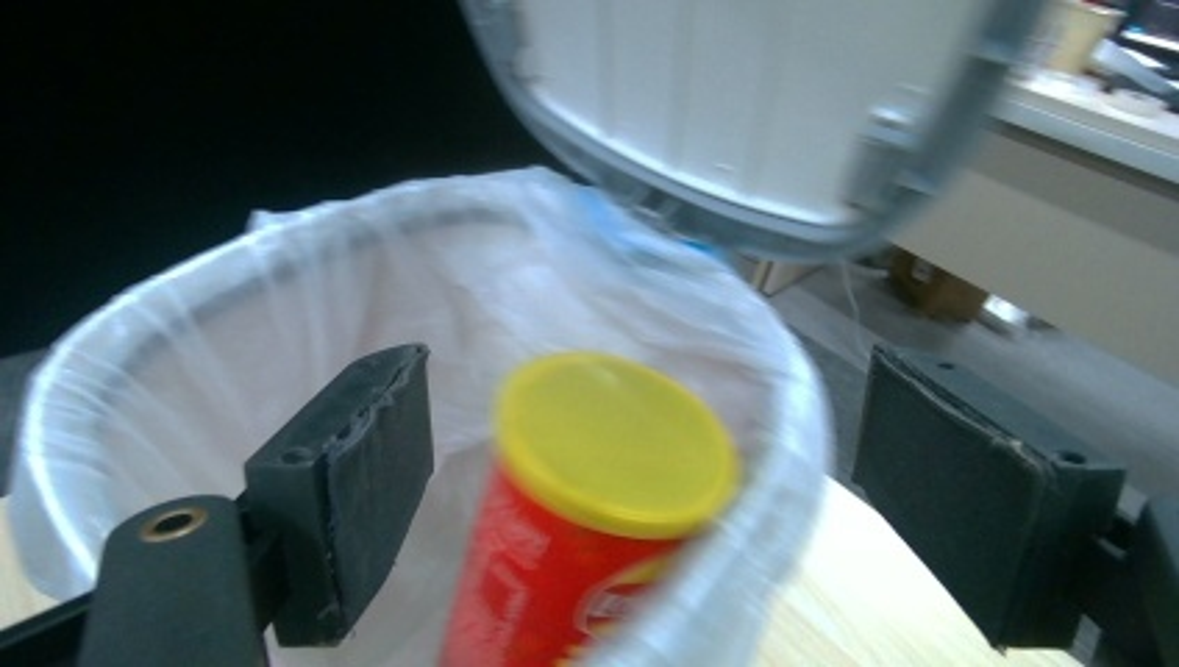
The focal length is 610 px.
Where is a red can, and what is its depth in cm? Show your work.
Pixel: (613, 482)
Edge pixels: (484, 501), (677, 545)
Size in pixels = √((677 − 484)² + (545 − 501)²) = 198 px
True size ≈ 5.4 cm
Distance from the camera = focal length × true size / size in pixels = 610 × 5.4 / 198 = 16.6 cm
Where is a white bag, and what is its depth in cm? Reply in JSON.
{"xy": [493, 268], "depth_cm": 28.2}
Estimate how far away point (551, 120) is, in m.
0.261
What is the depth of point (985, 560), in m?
0.071
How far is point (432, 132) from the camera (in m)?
1.016
